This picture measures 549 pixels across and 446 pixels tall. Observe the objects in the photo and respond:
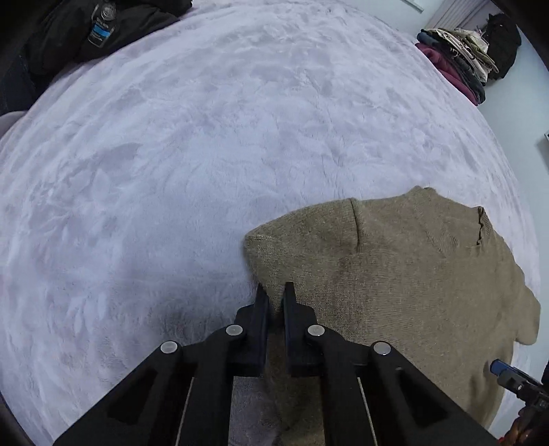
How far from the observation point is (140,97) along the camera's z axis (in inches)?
5.95

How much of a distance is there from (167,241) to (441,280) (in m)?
0.230

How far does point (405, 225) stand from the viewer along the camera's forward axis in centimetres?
15.7

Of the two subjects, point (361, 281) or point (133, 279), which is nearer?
point (133, 279)

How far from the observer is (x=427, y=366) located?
12.3 cm

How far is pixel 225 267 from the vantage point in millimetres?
127

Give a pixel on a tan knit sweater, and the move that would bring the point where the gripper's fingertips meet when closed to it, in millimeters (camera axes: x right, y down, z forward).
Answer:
(394, 281), offset (91, 2, 10)

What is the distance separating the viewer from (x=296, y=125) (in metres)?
0.169

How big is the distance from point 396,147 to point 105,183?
283mm

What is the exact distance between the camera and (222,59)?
0.177m

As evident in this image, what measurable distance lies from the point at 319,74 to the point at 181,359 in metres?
0.288

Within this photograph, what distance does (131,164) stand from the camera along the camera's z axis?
0.434 feet

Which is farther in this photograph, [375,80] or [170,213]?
[375,80]

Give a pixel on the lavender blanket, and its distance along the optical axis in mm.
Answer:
(205, 154), 145 mm

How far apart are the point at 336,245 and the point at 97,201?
182mm

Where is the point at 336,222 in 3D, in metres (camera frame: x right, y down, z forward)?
(0.041, -0.007, 0.138)

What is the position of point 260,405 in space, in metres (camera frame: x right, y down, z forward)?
(-0.009, 0.111, 0.103)

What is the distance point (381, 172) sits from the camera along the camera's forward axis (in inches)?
6.99
